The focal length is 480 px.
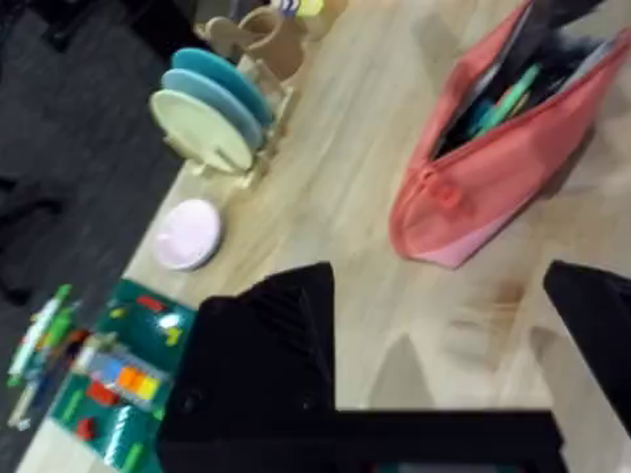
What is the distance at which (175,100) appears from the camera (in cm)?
45.8

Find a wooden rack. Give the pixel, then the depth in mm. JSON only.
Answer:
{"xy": [262, 163], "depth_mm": 520}

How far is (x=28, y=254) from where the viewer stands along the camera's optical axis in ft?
6.632

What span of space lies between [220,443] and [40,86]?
9.383 ft

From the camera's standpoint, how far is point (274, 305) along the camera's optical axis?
0.170 m

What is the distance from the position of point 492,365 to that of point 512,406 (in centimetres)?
3.2

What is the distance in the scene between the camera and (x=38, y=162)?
2.243 m

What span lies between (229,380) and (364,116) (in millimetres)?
406

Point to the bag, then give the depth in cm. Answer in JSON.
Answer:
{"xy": [514, 145], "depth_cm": 33.8}

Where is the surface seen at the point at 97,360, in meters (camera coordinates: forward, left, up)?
(0.430, 0.193, -0.110)

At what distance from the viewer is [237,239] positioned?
0.507m

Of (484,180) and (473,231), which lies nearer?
(484,180)

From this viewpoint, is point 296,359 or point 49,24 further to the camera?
point 49,24

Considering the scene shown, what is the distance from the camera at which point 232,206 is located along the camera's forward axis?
0.527m

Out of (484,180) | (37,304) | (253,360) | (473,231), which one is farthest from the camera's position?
(37,304)

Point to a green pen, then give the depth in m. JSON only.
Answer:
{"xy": [504, 101], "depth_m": 0.397}

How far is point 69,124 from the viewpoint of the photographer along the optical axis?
2257 millimetres

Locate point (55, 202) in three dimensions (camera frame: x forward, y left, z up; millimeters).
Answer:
(2070, 1099, 142)

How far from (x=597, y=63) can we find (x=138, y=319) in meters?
0.476

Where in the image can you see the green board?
(151, 426)

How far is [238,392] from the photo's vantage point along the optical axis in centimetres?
13.4

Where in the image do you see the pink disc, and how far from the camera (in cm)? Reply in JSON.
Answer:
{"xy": [188, 233], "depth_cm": 52.6}
